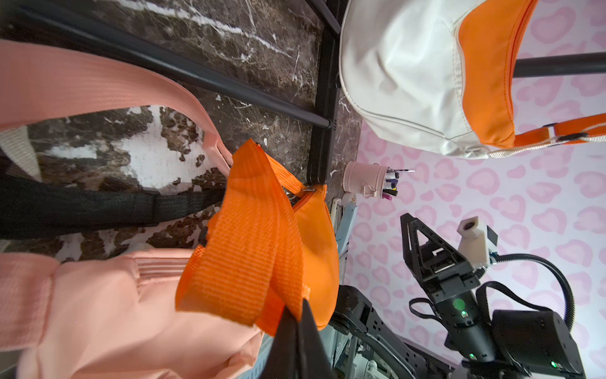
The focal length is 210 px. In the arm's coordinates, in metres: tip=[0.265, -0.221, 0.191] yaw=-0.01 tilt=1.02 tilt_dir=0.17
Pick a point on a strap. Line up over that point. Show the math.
Strap: at (70, 211)
Going straight down, the gripper lands at: (130, 218)
Offset right in the picture ≈ -0.033 m
Offset up in the picture ≈ 0.021 m
Picture right, in the arm's axes = (cos(yaw), sin(yaw)) = (cos(-0.01), sin(-0.01)) = (1.000, -0.010)
Picture up, in the arm's axes = (-sin(yaw), cos(yaw)) = (0.010, 1.000)
Move = offset right × picture right + offset up × picture up = -0.033 × (1.000, -0.010) + 0.021 × (0.010, 1.000) = (-0.033, 0.021) m
Goal = tip + move = (0.265, -0.221) + (-0.033, 0.021) = (0.232, -0.200) m
Length of the move = √((-0.033)² + 0.021²) = 0.039 m
Lined up already (within 0.02 m)? 0.039 ≥ 0.02, so no
